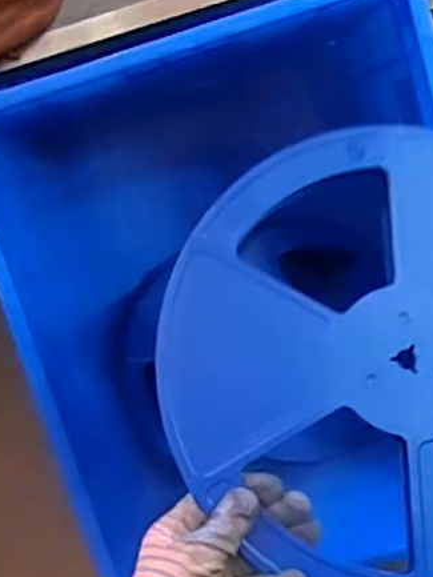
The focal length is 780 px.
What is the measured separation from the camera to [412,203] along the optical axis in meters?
0.540

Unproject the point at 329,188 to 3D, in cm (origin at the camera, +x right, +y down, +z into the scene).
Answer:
(14.6, -12.9, 100.6)

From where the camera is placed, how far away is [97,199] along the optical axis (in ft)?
3.827

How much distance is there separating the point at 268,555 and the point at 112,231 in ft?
2.624

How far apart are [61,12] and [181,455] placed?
51.7 centimetres

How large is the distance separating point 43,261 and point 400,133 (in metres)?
0.559

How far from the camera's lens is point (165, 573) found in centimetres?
45.1

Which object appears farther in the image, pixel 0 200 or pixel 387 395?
pixel 0 200

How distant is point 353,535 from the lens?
0.984 m

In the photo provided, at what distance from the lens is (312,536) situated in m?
0.495

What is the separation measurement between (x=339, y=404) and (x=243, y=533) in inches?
4.08

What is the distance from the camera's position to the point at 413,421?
508 mm

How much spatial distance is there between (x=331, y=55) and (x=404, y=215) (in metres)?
0.579

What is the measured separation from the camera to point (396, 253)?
0.532 m

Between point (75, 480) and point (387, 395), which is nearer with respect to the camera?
point (387, 395)

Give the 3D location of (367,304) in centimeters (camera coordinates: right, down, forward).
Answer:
(10.1, 1.1, 52.0)

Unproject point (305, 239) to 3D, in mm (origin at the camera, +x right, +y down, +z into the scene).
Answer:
(116, -63, 1009)

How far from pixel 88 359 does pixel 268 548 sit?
569 mm

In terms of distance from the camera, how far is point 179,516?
48.8 cm

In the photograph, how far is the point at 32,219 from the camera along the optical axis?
0.961 metres
